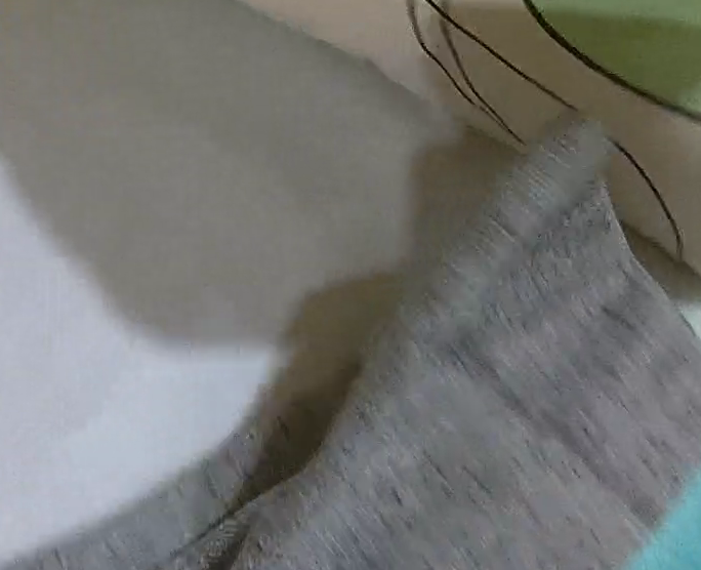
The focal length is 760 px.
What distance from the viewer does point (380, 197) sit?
22.2cm

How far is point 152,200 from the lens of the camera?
228 millimetres

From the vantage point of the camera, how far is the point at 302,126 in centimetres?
23.9

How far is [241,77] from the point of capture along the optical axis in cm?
25.4

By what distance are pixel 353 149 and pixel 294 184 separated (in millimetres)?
21

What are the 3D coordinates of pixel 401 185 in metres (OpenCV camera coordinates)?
(0.015, -0.029, 0.223)

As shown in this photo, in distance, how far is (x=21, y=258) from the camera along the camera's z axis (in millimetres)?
221

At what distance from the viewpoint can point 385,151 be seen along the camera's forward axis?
231mm

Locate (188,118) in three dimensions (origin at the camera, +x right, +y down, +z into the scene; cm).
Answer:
(-5.2, -5.6, 24.6)

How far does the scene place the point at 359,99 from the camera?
0.799 feet

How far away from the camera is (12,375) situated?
0.199 meters

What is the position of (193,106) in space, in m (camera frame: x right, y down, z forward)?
(-0.050, -0.061, 0.249)

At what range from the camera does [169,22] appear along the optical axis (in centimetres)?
27.6
